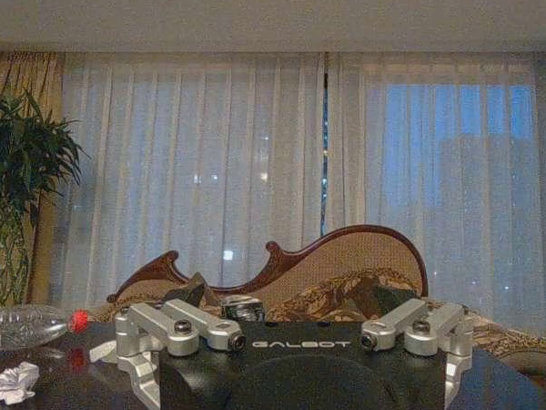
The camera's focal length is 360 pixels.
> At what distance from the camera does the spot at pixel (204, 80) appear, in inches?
108.5in
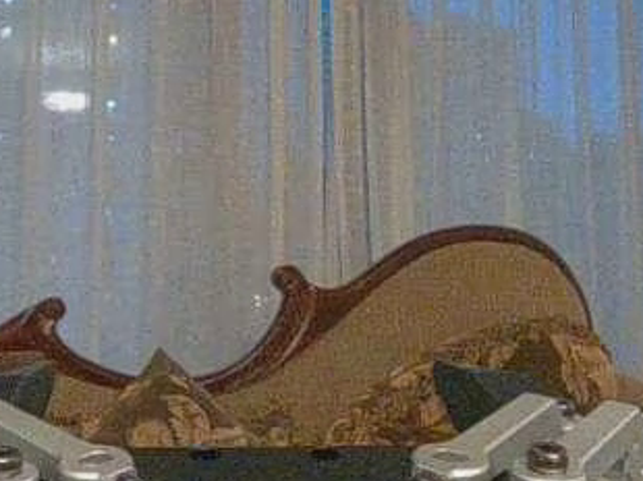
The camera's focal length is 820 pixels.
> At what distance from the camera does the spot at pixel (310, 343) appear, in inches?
79.5in
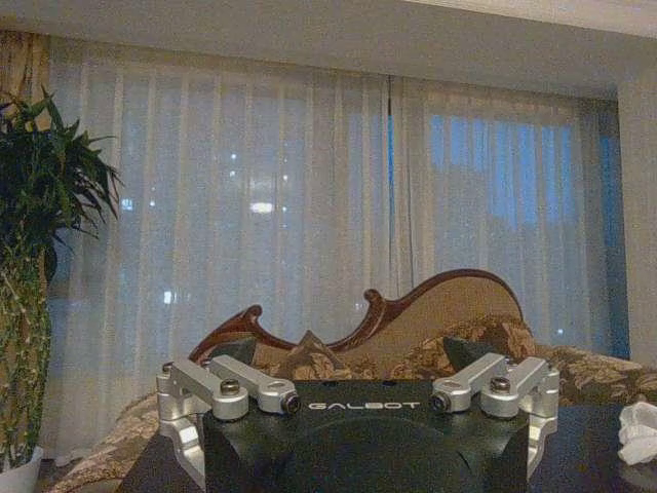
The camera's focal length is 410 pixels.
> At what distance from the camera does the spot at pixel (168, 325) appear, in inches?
94.4in
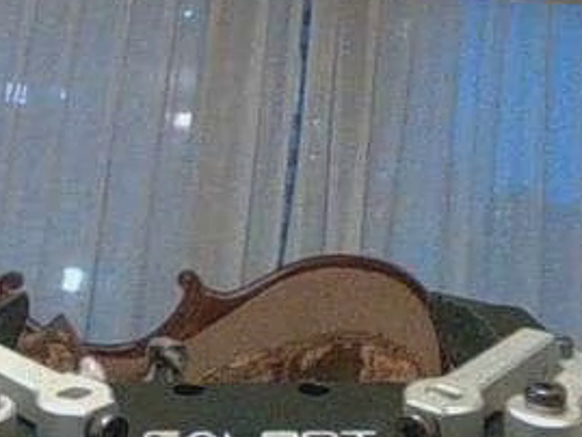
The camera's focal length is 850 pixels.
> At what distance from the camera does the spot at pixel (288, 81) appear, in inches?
133.8in
